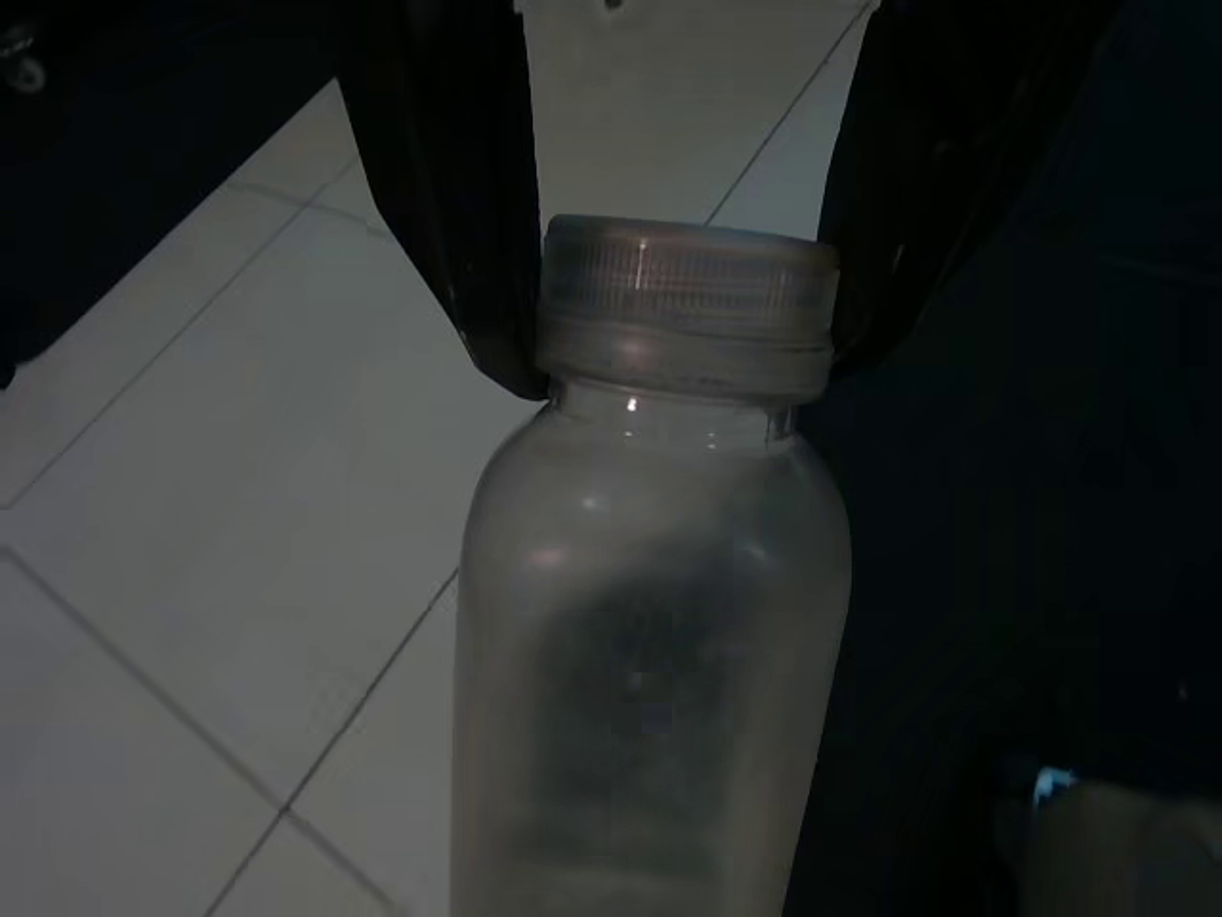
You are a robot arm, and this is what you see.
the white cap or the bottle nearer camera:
white cap
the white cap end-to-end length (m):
0.03
